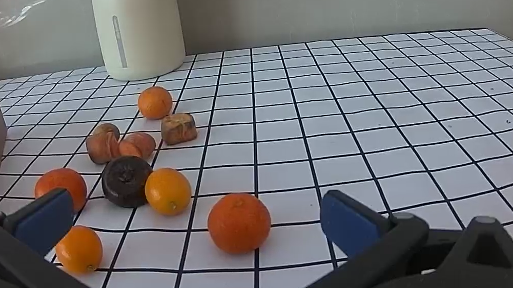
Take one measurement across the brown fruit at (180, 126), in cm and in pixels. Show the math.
Actual size ≈ 3.4 cm
Endpoints: (161, 132), (195, 123)
Size in pixels = √((195 - 161)² + (132 - 123)²) = 35 px
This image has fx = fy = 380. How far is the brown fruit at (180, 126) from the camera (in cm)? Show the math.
Depth = focal length × actual size / size in pixels = 380 × 3.4 / 35 = 36.9 cm
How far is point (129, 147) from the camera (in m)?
0.342
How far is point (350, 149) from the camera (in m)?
0.316
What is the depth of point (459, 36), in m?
0.547
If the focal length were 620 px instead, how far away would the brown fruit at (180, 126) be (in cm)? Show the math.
Depth = focal length × actual size / size in pixels = 620 × 3.4 / 35 = 60.2 cm
